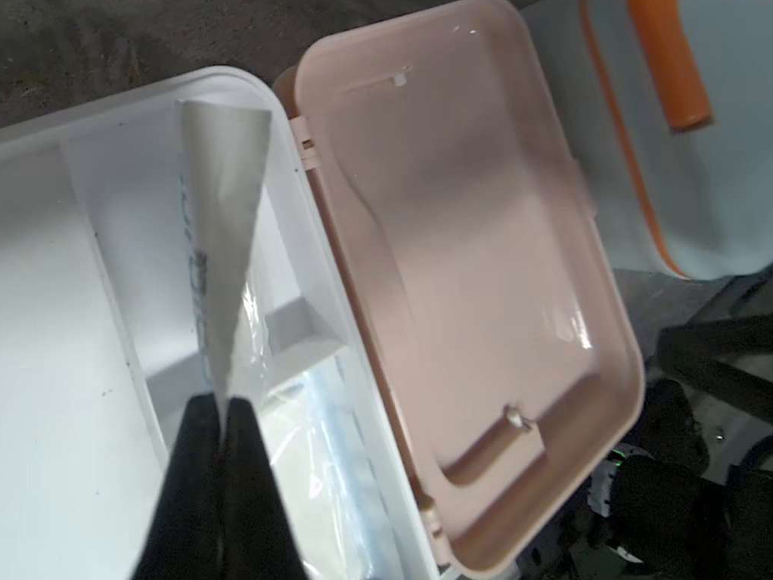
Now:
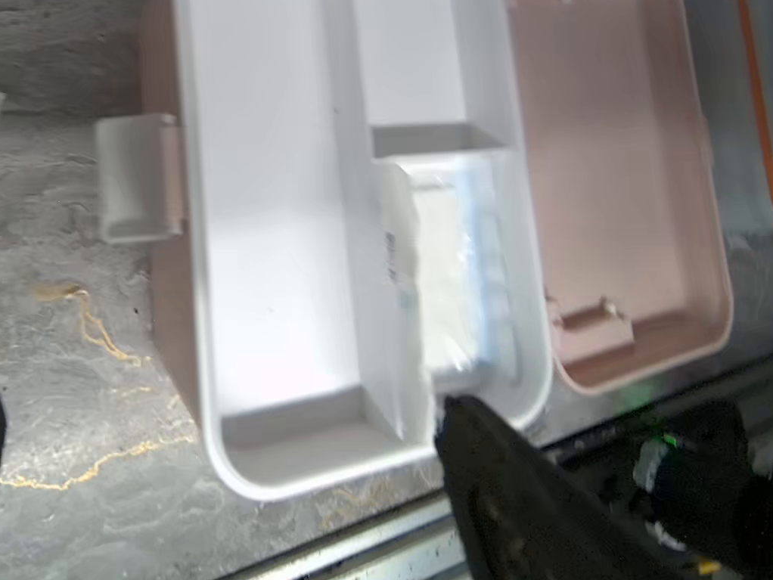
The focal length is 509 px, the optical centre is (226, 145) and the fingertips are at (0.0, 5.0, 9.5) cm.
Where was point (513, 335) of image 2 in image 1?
[396, 546]
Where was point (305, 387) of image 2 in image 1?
out of view
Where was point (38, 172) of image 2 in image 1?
out of view
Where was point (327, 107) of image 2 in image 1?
[118, 363]
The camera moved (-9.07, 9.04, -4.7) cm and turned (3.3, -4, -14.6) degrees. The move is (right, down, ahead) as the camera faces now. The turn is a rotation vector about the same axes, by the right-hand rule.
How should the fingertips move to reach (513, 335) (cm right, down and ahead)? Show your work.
In image 1: (396, 546)
Lens distortion: small
Without the rotation = (396, 546) rotated by (-3.3, 4, 14.6) degrees = (327, 642)
Parallax in y = 642 - 335 = 307 px
Pixels from centre = 642 - 145 = 497 px
Depth = (focal length · move down - pixels from centre · move ahead) / parallax = (509 · 9.04 - 497 · (-4.7)) / 307 = (4601.36 - (-2335.9)) / 307 = 6937.26 / 307 = 22.6 cm
Right of the camera ≈ 12.8 cm
Down from the camera ≈ 7.9 cm
Offset = (right, down, depth) - fingertips = (12.8, 7.9, 22.6) - (0.0, 5.0, 9.5) = (12.8, 2.9, 13.1) cm
Between the fingers? no
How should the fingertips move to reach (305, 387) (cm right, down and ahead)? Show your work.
In image 1: out of view, so can't triangulate
Depth by eye ≈ 21.0 cm
Right of the camera ≈ 3.3 cm
Down from the camera ≈ 9.4 cm
Offset = (right, down, depth) - fingertips = (3.3, 9.4, 21.0) - (0.0, 5.0, 9.5) = (3.3, 4.4, 11.5) cm
Between the fingers? no
